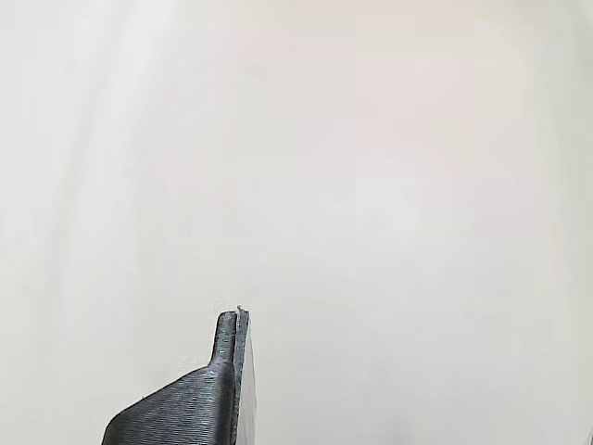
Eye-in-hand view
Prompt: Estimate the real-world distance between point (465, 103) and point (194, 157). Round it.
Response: 13cm

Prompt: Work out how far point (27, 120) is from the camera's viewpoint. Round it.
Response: 29cm

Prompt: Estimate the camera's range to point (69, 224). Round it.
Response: 28cm

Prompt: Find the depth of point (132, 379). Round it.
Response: 26cm

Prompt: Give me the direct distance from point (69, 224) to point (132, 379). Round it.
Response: 8cm

